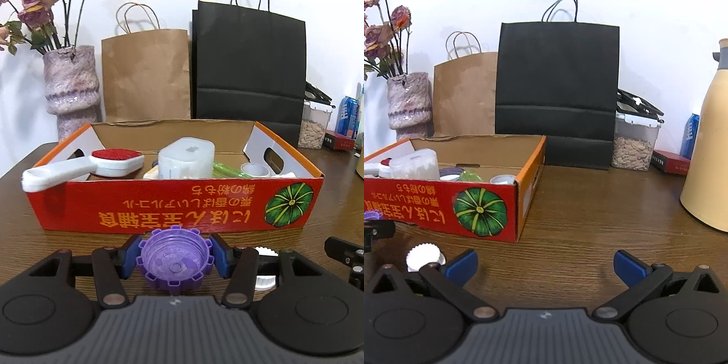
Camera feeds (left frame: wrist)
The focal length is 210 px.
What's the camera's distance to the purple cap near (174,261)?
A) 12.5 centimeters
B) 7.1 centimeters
A
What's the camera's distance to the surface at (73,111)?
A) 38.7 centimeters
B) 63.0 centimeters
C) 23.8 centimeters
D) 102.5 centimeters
A
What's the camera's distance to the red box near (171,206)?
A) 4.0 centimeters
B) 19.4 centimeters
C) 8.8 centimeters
B
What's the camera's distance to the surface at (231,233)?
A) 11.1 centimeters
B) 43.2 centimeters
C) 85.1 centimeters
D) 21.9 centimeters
D
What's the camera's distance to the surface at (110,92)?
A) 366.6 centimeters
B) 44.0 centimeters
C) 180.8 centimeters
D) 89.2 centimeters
B
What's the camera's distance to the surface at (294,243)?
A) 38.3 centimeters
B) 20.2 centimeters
B
